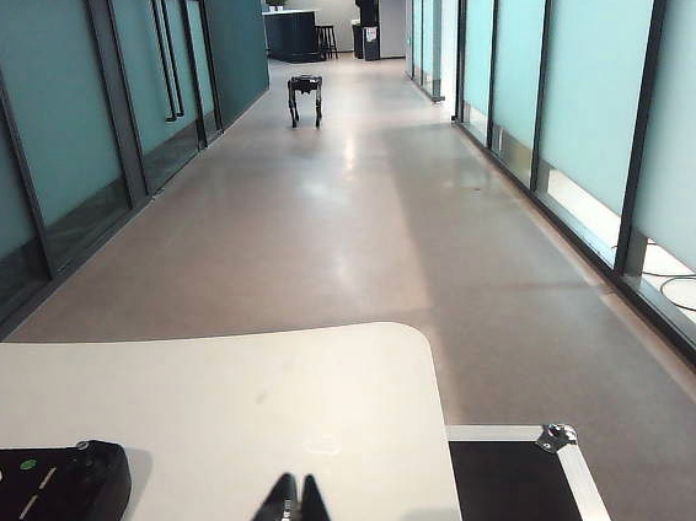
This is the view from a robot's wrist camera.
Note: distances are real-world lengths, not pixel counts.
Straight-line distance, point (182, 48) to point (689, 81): 366.9 centimeters.
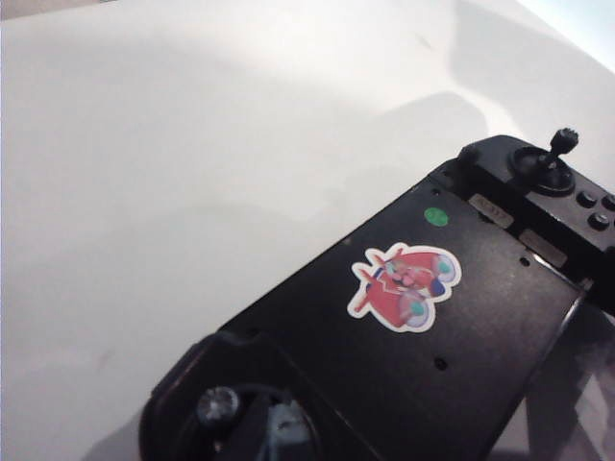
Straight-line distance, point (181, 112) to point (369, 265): 12.2 centimeters.
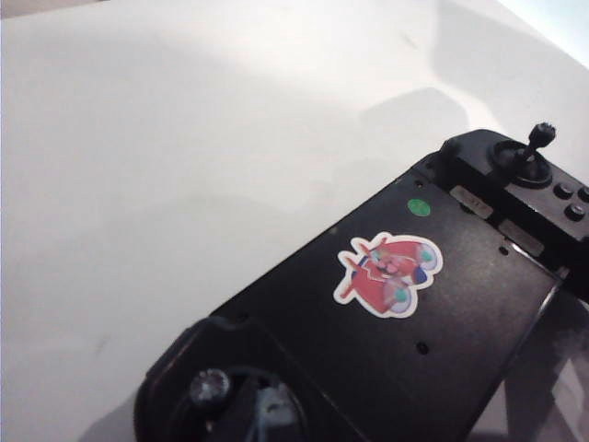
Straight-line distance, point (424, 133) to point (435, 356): 15.6 centimeters.
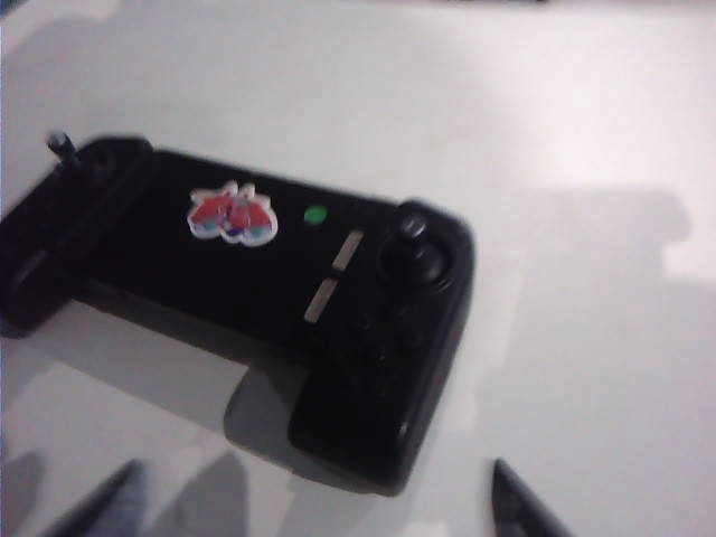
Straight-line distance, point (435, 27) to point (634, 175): 17.5 centimeters.
